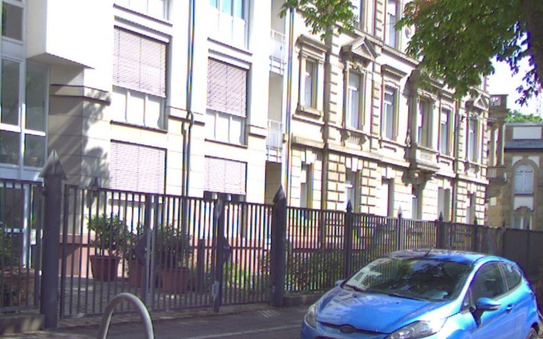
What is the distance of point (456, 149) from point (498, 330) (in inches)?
1129

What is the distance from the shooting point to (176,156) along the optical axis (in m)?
18.8

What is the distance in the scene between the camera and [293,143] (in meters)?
23.8

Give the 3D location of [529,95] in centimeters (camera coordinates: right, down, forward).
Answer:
(446, -121, 1262)

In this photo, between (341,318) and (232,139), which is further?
(232,139)

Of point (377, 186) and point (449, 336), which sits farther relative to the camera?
point (377, 186)

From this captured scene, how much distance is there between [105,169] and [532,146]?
38277mm

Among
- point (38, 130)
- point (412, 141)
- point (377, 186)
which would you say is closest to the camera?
point (38, 130)

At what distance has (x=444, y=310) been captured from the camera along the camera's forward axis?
6.76 meters

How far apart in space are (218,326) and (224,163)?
11.6 metres

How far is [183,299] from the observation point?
12441mm

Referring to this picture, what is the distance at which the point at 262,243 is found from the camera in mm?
12484

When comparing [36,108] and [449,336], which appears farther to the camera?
[36,108]

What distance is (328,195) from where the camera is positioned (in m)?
25.2

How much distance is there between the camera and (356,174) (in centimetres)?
2744

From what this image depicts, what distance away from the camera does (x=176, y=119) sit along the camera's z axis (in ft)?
62.1

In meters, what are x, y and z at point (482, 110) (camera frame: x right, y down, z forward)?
(11.03, -2.89, 37.68)

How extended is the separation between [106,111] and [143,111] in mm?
1543

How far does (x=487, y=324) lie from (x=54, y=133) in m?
11.9

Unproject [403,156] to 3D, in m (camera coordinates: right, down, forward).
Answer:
(5.72, -0.46, 30.58)

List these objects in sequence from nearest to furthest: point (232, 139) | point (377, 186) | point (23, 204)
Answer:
point (23, 204) < point (232, 139) < point (377, 186)

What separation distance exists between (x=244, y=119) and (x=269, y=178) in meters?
2.64

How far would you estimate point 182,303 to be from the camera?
10596 mm
